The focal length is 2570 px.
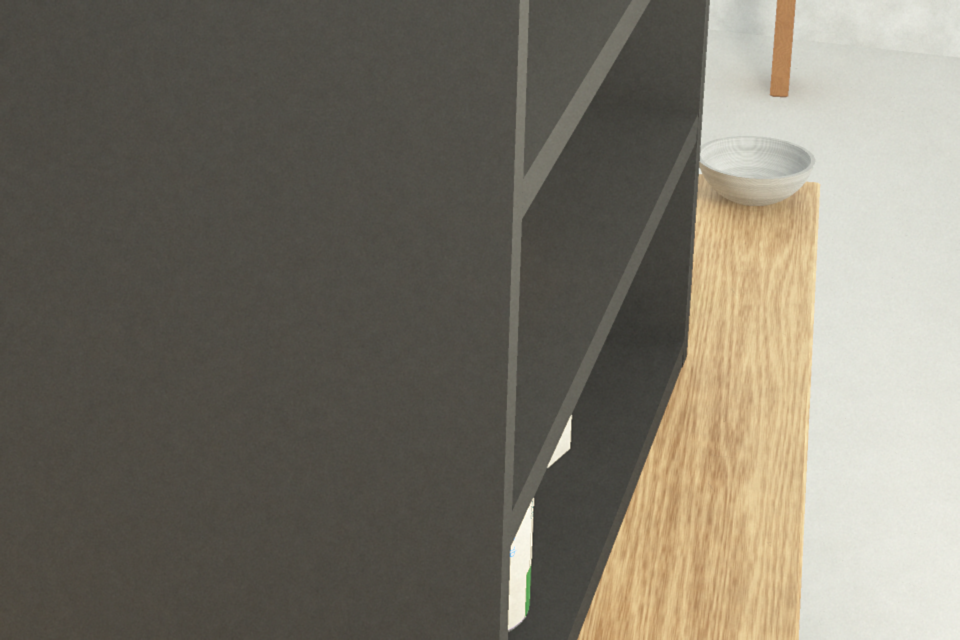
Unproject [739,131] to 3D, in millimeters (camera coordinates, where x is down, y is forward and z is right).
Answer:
(-299, 4071, 412)

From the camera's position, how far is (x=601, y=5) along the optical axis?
1.20 metres

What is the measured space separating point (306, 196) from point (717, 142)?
2.865ft

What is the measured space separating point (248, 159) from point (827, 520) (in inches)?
79.14

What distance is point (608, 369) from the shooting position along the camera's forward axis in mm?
1522

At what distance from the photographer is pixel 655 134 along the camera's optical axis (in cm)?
146.5

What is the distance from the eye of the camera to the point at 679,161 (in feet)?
4.73

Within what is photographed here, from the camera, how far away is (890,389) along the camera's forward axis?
3.24 m

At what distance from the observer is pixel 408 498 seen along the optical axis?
1.05 meters

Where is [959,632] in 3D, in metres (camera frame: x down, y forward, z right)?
(0.331, 2.715, 0.508)

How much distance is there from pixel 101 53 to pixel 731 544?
0.52 meters

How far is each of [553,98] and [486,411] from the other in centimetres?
14.6

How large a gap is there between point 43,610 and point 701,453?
0.48m

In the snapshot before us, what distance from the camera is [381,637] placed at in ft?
3.53

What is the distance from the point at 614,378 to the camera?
151.2 cm

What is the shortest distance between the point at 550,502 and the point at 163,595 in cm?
32.8

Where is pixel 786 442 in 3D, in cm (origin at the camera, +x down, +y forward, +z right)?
(7.1, 147.9, 17.7)

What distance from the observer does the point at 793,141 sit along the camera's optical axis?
13.241ft
